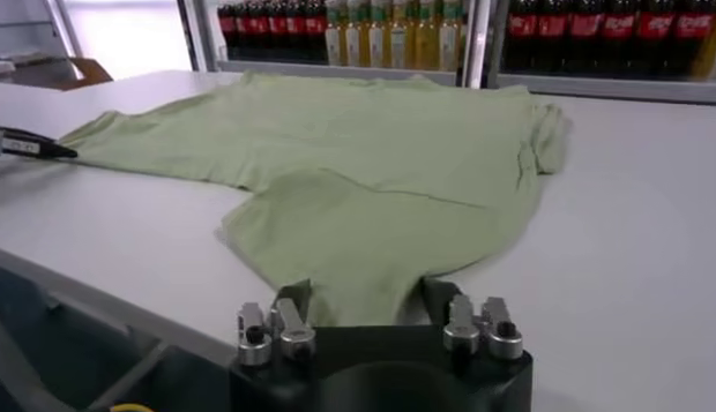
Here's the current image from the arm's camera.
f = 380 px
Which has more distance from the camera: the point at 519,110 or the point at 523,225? The point at 519,110.
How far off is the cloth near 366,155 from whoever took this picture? 41.3 cm.
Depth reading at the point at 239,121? 54.4 cm.
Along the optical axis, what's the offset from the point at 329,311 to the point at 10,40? 231.7 cm.
